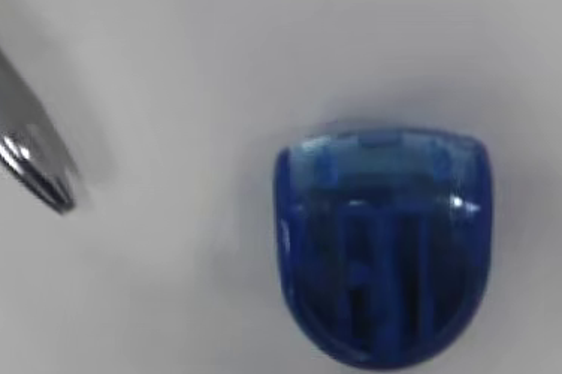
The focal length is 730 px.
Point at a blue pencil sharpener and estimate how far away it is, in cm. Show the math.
Pixel: (384, 247)
Opposite edges: (383, 127), (383, 370)
Apparent size = 370 - 127 = 243 px
Actual size ≈ 4.3 cm
Depth = focal length × actual size / apparent size = 730 × 4.3 / 243 = 12.9 cm
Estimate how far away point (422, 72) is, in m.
0.129
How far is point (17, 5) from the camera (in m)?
0.128
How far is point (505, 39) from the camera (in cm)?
12.6
